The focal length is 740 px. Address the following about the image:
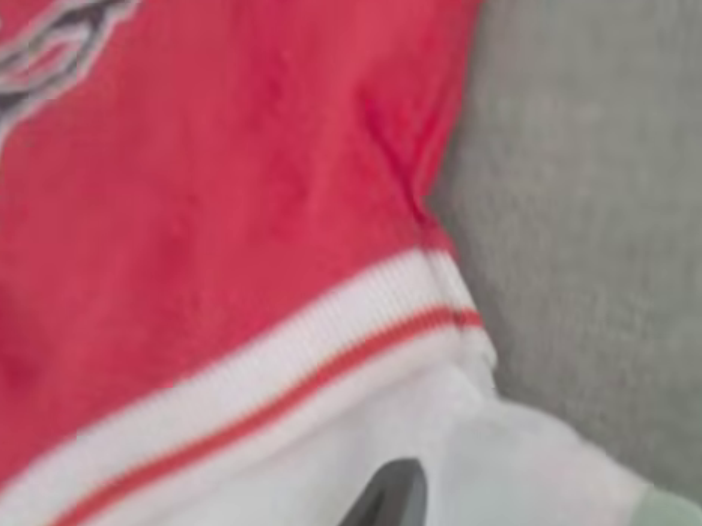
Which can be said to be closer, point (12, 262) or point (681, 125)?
point (681, 125)

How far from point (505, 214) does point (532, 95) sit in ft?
0.080

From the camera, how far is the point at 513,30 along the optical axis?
0.152 meters

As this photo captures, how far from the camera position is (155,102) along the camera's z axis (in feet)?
0.535

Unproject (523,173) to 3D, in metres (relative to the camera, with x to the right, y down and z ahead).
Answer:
(0.033, -0.018, 0.144)

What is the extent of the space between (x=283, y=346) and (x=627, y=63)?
0.272ft

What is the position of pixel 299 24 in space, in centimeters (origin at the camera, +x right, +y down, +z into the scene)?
(-0.9, -4.4, 15.1)

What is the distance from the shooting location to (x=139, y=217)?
154mm

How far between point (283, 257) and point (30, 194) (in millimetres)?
62

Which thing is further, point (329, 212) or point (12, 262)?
point (12, 262)

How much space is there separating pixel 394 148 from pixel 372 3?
2.7 centimetres

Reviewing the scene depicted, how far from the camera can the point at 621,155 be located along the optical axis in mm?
135

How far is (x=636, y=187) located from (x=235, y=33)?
0.082 m

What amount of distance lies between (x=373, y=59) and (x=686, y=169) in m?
0.060

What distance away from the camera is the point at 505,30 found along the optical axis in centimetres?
15.2

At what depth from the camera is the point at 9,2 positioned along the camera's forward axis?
199 mm

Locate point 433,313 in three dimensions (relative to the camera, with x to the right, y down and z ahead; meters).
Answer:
(0.013, 0.008, 0.118)

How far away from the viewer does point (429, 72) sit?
0.456ft

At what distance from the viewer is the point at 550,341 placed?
0.134m

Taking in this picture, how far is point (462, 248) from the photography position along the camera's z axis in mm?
146
